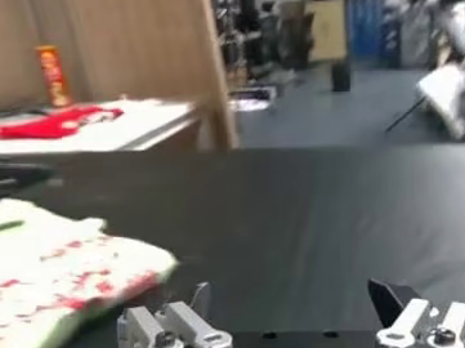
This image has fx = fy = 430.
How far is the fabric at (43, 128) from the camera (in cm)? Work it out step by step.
Actual size: about 29.7 cm
Endpoints: (1, 139), (120, 109)
Size in pixels = sqrt((120 - 1)^2 + (139 - 109)^2) = 123 px
Distance = focal length * actual size / size in pixels = 430 * 29.7 / 123 = 103.8 cm
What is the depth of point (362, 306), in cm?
31.5
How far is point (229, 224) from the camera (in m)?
0.467
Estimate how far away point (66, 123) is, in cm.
105.3
